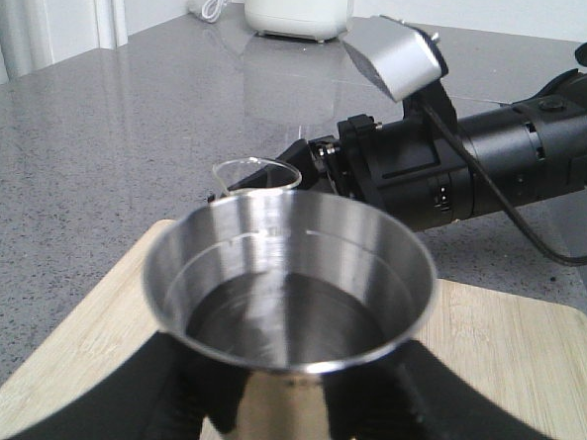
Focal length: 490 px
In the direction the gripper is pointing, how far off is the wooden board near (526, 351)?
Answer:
11.5 centimetres
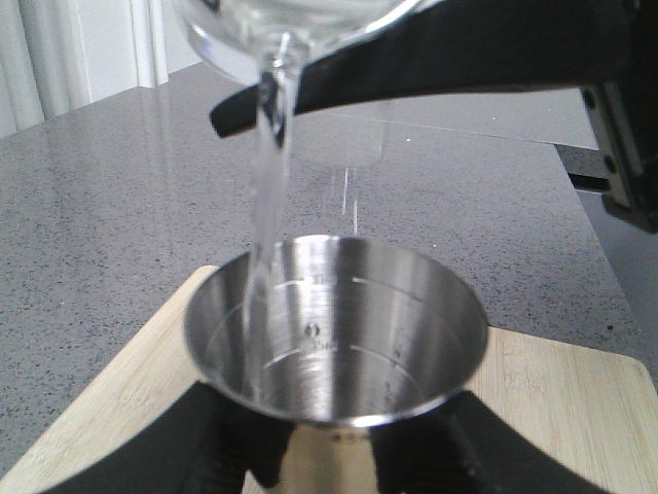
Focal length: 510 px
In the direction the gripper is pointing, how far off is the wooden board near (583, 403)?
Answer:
11.5 centimetres
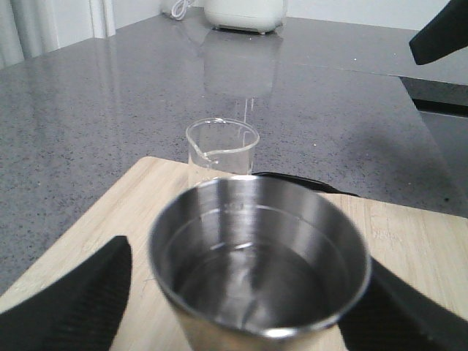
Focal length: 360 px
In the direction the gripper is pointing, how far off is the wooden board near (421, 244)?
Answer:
11.7 centimetres
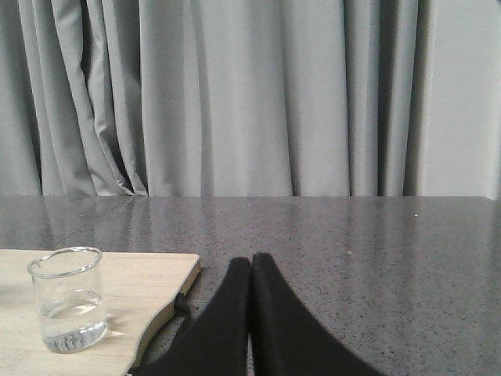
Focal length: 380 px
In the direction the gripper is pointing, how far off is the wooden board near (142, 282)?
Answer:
21.8 centimetres
